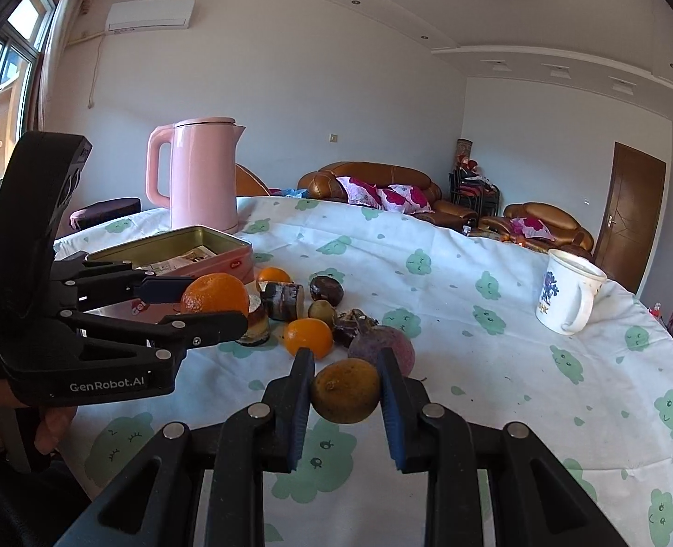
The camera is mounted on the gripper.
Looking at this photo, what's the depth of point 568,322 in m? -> 0.28 m.
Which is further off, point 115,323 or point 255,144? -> Point 255,144.
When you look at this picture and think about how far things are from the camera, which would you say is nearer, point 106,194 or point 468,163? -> Point 106,194.
